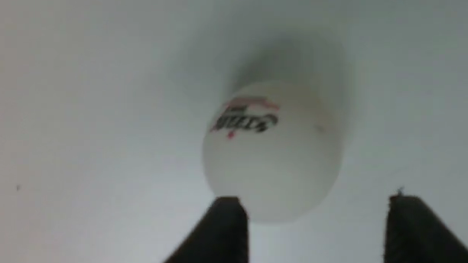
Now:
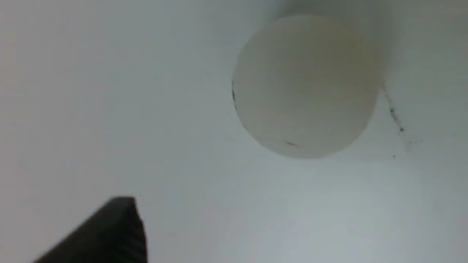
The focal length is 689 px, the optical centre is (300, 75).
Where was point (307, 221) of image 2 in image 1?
out of view
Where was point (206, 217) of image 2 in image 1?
out of view
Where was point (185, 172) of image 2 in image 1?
out of view
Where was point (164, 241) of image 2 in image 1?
out of view
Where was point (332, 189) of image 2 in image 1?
out of view
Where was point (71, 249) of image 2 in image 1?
on the gripper
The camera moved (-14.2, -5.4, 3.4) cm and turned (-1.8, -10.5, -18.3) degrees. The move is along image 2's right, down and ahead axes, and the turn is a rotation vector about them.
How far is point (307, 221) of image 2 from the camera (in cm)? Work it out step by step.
Match in image 1: out of view, so can't triangulate
Estimated depth: about 21.4 cm
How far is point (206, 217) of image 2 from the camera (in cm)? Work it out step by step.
Match in image 1: out of view, so can't triangulate
Estimated depth: about 22.1 cm
